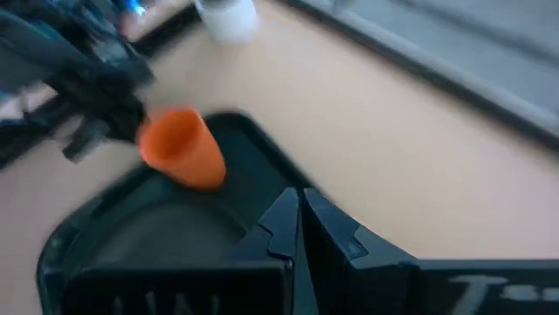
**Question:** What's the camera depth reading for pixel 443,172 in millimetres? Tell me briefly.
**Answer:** About 342 mm.

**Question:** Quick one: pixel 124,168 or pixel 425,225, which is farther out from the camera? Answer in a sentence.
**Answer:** That would be pixel 124,168.

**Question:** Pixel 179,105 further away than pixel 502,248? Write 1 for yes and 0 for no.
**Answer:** 1

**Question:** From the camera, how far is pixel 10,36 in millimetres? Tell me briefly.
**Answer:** Somewhere near 263 mm.

